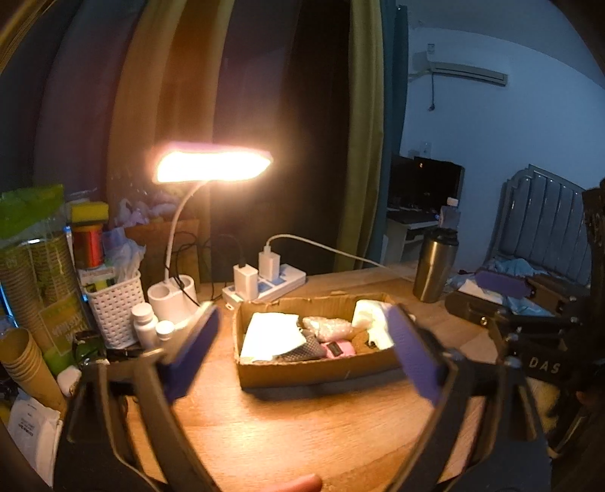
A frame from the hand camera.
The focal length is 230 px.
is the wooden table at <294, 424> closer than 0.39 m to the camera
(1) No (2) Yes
2
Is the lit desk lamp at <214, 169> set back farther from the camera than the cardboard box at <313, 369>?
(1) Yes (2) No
2
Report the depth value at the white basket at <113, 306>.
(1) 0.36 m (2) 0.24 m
2
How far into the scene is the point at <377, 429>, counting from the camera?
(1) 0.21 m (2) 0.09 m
1
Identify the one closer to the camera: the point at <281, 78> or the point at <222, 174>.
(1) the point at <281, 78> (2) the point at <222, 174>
2
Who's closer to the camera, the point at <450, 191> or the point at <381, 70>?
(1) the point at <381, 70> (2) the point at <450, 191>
1
